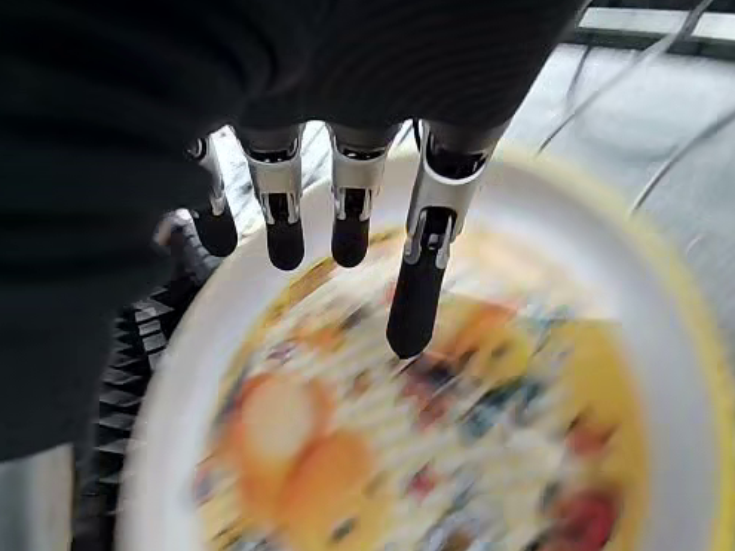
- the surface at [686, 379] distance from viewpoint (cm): 17.1
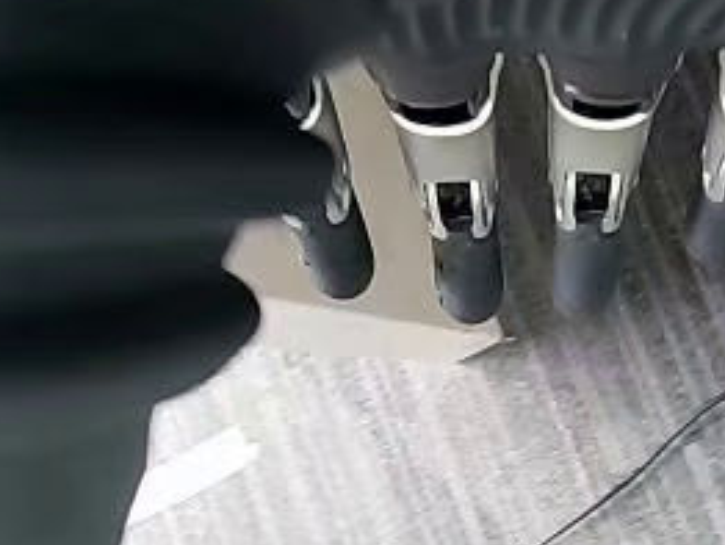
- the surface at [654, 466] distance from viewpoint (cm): 60.4
